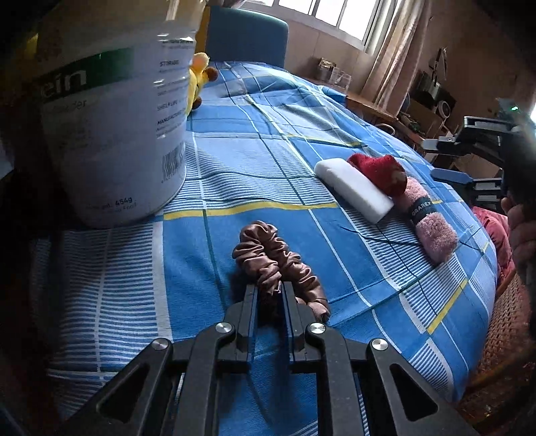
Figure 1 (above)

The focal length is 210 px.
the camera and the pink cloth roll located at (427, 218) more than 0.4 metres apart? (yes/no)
No
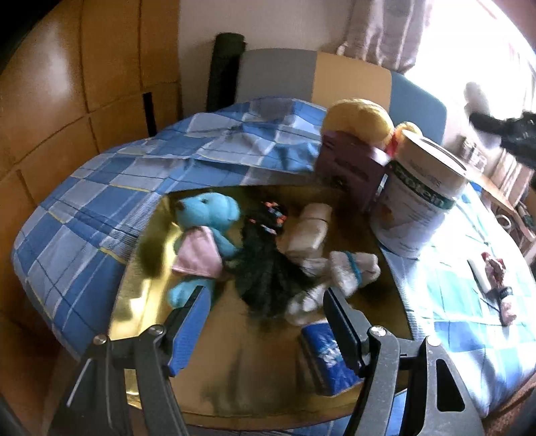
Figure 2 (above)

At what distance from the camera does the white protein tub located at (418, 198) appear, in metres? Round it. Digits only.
0.21
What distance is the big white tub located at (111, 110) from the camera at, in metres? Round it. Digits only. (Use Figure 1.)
0.07
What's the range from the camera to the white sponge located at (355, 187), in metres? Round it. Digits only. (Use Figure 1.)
0.21
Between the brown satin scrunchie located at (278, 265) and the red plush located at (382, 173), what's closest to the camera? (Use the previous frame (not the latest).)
brown satin scrunchie
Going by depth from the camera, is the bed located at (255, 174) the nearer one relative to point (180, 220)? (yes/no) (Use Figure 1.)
No
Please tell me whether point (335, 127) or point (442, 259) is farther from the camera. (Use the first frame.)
point (335, 127)
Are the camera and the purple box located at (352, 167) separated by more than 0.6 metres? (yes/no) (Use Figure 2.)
No
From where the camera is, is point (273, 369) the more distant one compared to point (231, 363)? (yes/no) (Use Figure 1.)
Yes
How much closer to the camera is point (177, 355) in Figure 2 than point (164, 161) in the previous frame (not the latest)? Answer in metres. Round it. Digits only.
0.06
